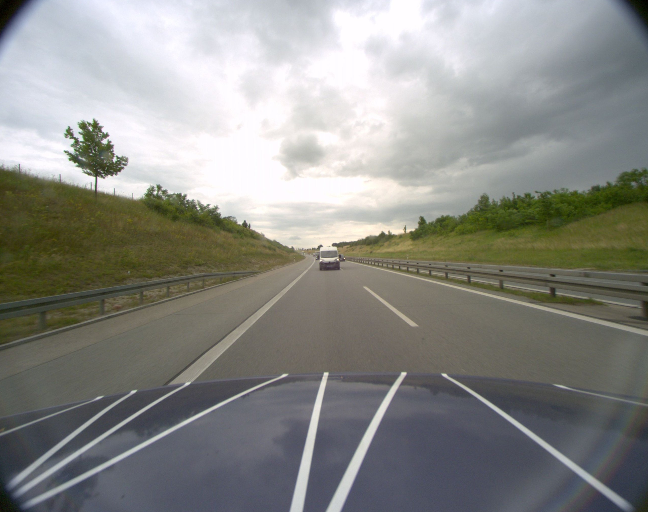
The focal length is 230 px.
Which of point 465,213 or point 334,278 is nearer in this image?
point 334,278

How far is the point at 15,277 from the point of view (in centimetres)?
764

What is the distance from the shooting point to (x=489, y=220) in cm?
4725

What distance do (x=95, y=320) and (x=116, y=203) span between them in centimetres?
1981

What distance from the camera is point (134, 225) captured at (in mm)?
17496

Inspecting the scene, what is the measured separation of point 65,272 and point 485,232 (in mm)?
55300

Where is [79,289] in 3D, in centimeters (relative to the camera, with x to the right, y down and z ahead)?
(-915, 125, 871)

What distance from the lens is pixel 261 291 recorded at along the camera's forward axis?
36.3 feet

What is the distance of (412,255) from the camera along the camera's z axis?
5728 centimetres

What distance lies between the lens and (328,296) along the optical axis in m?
9.16

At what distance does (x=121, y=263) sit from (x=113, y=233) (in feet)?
12.9

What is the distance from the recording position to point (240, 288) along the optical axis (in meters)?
12.5

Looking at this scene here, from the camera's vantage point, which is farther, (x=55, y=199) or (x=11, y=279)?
(x=55, y=199)

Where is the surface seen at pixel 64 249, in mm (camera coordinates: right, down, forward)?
(-11406, -294, 10233)

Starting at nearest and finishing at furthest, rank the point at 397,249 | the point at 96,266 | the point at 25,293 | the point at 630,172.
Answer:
the point at 25,293
the point at 96,266
the point at 630,172
the point at 397,249

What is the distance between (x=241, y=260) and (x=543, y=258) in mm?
32340

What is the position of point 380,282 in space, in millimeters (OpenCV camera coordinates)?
(3142, 1477, 12811)

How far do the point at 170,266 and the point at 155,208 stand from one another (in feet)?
48.9

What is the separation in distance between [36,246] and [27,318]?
7.30m

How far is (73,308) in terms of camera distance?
5622 millimetres

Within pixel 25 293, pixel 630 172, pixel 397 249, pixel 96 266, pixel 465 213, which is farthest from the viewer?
pixel 397 249

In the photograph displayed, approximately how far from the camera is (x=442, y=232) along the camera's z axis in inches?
2598

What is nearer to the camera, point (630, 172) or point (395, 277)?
point (395, 277)
